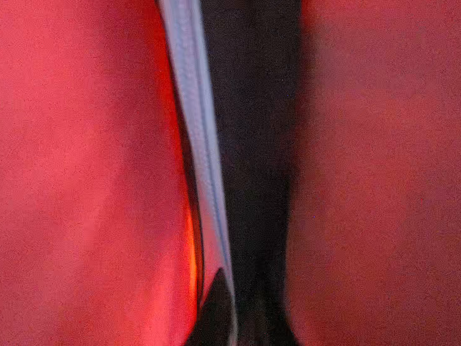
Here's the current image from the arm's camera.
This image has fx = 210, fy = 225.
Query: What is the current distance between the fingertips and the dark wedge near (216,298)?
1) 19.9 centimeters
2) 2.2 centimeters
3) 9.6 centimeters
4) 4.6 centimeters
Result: 2)
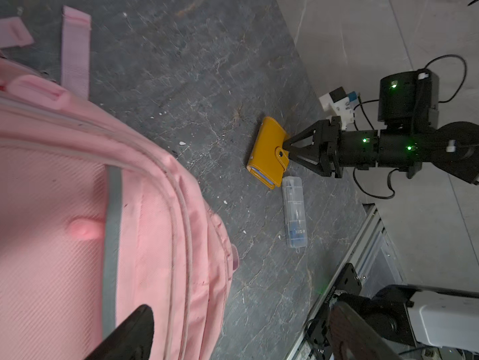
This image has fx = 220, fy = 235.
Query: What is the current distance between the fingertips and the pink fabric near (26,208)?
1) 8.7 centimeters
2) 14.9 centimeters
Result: 2)
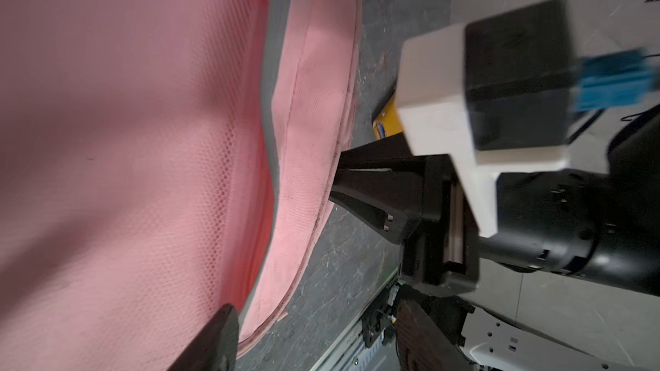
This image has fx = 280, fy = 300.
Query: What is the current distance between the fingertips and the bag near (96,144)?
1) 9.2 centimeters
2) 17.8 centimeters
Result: 1)
